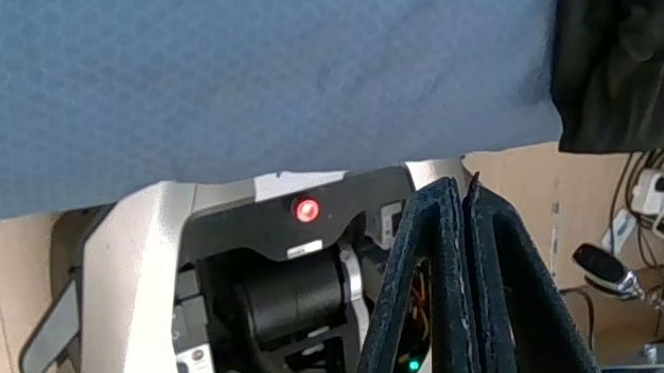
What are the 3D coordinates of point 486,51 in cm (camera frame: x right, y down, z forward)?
(8.4, -7.2, 37.0)

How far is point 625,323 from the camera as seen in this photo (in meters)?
1.493

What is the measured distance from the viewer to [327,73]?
1.108ft

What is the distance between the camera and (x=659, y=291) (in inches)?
60.64

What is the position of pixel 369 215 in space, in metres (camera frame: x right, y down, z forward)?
(0.052, 0.038, 0.883)

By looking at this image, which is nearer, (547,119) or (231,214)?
(547,119)

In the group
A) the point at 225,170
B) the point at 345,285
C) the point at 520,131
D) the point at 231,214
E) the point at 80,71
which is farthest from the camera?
the point at 345,285

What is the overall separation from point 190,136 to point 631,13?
238 mm

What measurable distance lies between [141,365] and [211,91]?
0.446m

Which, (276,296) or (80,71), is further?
(276,296)

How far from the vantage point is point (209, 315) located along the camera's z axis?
2.695ft

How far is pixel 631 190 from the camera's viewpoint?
1346 millimetres

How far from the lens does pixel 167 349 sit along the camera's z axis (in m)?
0.692

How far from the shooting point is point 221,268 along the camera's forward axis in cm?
79.7

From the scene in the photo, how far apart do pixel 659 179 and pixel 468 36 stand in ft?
3.744

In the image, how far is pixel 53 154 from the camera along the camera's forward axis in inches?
11.80

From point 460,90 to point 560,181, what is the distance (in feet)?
3.066

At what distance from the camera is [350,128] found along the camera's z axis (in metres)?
0.364

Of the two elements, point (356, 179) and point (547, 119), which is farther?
point (356, 179)

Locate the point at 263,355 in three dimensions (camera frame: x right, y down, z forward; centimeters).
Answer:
(-7.4, 19.3, 79.3)

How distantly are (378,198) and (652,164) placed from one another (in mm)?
790

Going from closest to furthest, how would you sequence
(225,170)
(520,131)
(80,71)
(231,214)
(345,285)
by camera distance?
(80,71)
(225,170)
(520,131)
(231,214)
(345,285)

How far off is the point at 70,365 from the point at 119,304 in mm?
99
